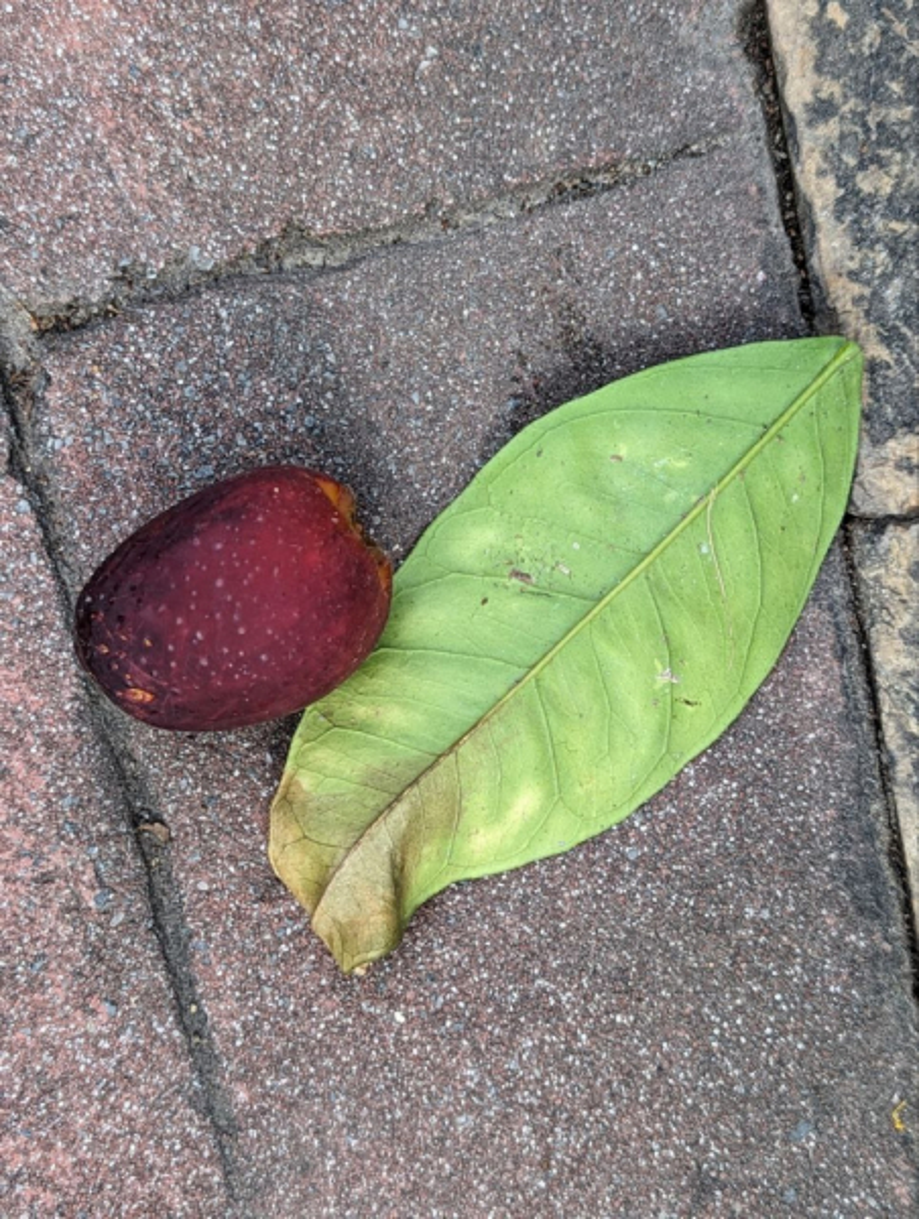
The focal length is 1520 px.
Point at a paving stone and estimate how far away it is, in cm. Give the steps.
Position in the image: (407, 350)
Edge pixels: (41, 460), (785, 246)
Size in the image = sqrt((785 - 41)^2 + (460 - 246)^2) = 774 px
Actual size ≈ 11.0 cm
Distance from the camera = focal length * actual size / size in the image = 1520 * 11.0 / 774 = 21.6 cm
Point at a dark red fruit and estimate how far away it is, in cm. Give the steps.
Position in the image: (234, 604)
Edge pixels: (88, 669), (369, 543)
Size in the image = sqrt((369 - 88)^2 + (669 - 543)^2) = 308 px
Actual size ≈ 3.8 cm
Distance from the camera = focal length * actual size / size in the image = 1520 * 3.8 / 308 = 18.8 cm
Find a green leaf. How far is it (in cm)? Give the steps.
Position in the image: (570, 632)
Edge pixels: (308, 907), (850, 346)
Size in the image = sqrt((850 - 308)^2 + (907 - 346)^2) = 780 px
Actual size ≈ 10.6 cm
Distance from the camera = focal length * actual size / size in the image = 1520 * 10.6 / 780 = 20.7 cm
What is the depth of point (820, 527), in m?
0.21
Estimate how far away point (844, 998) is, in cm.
21.8
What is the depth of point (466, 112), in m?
0.21
